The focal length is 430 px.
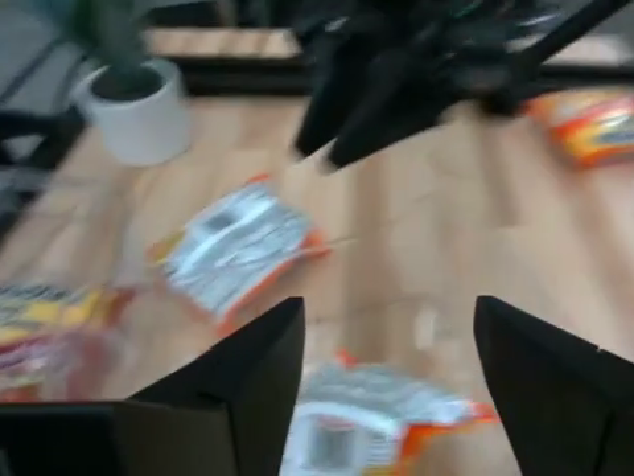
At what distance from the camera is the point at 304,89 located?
0.504 meters

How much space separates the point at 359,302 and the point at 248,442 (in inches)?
10.64

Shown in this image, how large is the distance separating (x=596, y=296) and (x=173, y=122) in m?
0.421

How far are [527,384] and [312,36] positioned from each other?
0.829 feet

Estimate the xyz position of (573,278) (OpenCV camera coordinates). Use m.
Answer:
(0.212, 0.033, 0.335)

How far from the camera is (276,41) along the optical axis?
0.558 m

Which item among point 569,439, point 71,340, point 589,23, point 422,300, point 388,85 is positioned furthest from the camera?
point 589,23

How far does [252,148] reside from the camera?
45.4cm

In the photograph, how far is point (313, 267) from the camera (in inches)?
13.99

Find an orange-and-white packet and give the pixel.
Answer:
(371, 410)

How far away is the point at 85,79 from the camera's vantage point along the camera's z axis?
41.8 cm

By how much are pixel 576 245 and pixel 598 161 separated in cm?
12.4

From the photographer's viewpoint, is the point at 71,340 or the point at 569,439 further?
the point at 71,340

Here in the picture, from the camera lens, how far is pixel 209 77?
0.518m

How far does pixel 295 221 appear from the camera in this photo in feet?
1.154

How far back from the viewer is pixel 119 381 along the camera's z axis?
30.3 centimetres

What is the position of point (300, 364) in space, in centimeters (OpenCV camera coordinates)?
(-0.4, 2.9, 9.9)

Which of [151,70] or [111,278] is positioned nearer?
[111,278]
